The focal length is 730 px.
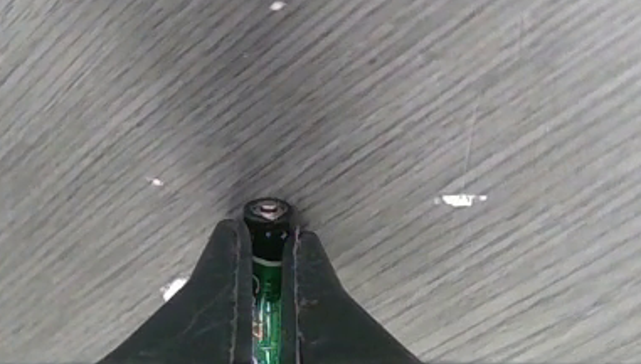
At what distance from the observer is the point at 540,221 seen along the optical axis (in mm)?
143

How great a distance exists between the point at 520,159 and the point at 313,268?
0.047m

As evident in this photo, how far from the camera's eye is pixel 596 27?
0.419 feet

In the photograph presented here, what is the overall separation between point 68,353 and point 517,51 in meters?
0.122

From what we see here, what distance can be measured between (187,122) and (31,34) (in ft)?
0.116

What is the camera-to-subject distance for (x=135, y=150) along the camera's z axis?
14.8cm

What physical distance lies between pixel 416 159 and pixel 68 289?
0.084 meters

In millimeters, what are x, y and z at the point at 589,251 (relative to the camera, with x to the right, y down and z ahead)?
(52, 14, 145)

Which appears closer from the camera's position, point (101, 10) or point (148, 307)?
point (101, 10)

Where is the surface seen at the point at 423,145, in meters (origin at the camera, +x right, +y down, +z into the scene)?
(0.019, -0.007, 0.140)

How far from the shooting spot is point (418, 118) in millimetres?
138

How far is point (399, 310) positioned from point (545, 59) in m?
0.060

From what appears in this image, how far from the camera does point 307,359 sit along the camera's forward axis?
0.082m

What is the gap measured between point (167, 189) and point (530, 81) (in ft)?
0.245

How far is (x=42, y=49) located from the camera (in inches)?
5.58

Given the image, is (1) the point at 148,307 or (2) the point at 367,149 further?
(1) the point at 148,307

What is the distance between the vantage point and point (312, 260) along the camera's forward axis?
0.409 ft

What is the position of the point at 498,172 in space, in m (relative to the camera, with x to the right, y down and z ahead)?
(0.034, -0.002, 0.140)

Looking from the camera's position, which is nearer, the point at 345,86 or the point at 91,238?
the point at 345,86

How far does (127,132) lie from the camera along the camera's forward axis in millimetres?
147

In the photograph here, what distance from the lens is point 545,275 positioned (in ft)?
0.485
